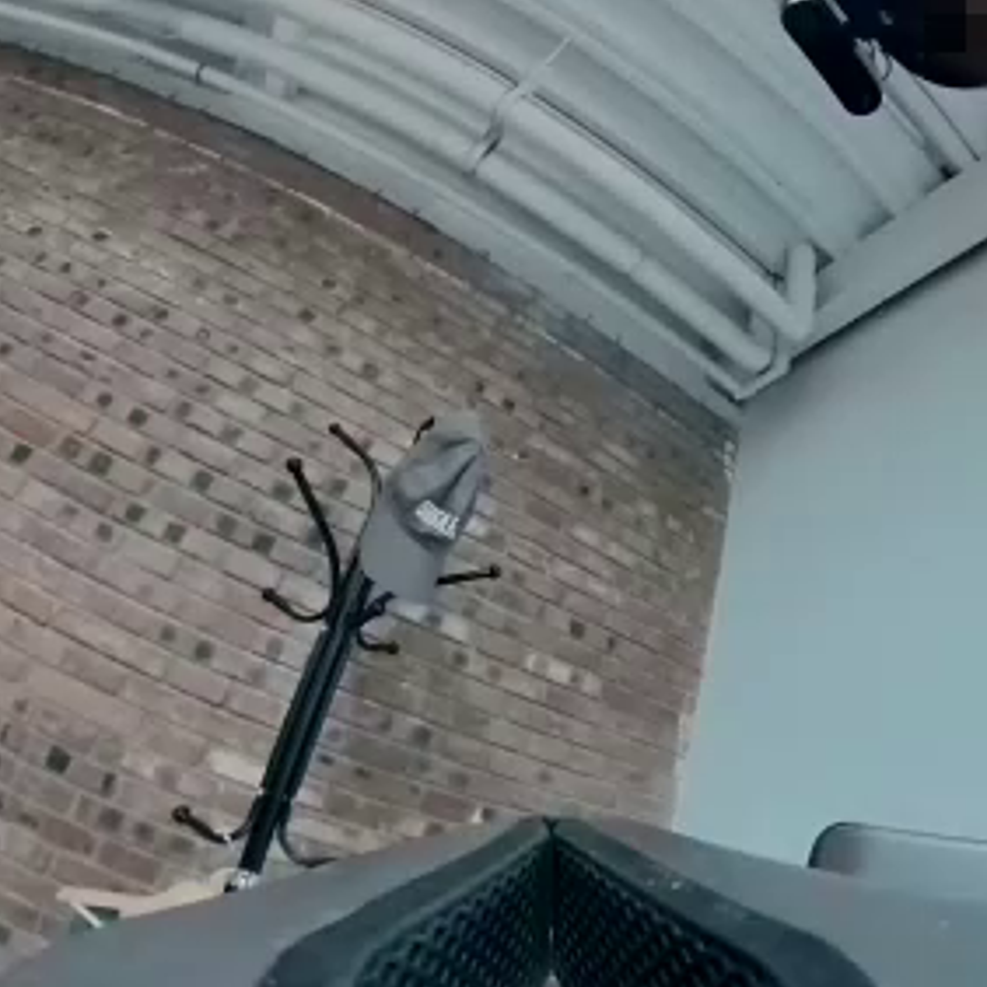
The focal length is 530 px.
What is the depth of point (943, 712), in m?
0.905
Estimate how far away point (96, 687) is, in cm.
76.4
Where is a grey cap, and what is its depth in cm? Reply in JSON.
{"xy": [425, 505], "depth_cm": 66.9}
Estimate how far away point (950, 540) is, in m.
1.043
